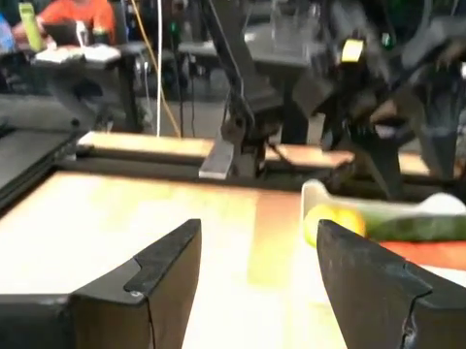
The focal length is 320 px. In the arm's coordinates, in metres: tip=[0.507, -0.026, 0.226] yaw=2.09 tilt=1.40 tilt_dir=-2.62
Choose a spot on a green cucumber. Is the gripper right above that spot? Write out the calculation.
Green cucumber: pixel (425, 228)
Spot straight below the gripper: below the picture
Gap right in the picture ~ 0.192 m
Gap up in the picture ~ 0.173 m
Picture right, in the arm's axes = (cos(yaw), sin(yaw)) = (cos(2.09), sin(2.09)) = (-0.496, 0.868)
Picture up, in the arm's axes = (-sin(yaw), cos(yaw)) = (-0.868, -0.496)
Move = gap right * picture right + gap up * picture up = 0.192 * (-0.496, 0.868) + 0.173 * (-0.868, -0.496) = (-0.245, 0.081) m
Goal = tip + move = (0.507, -0.026) + (-0.245, 0.081) = (0.262, 0.055) m
Length of the move = sqrt((-0.245)**2 + 0.081**2) = 0.258 m
Lined up (within 0.02 m)? 0.258 >= 0.02, so no
